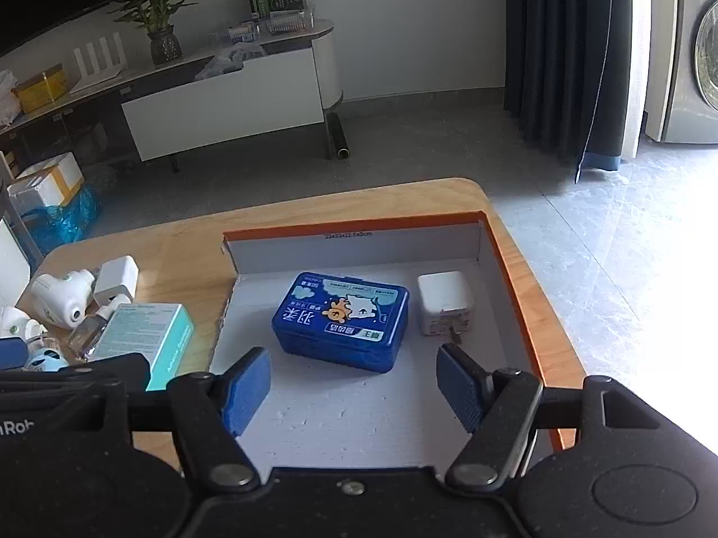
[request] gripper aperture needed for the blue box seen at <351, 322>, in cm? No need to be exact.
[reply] 6 cm
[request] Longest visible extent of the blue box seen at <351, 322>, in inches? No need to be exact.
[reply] 3 in
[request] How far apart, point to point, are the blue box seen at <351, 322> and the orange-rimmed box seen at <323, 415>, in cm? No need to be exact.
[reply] 6 cm
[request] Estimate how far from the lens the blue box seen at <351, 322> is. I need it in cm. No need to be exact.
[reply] 27 cm
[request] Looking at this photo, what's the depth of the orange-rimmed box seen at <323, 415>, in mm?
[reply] 254 mm
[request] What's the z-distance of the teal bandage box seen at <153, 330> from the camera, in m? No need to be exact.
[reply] 0.29 m
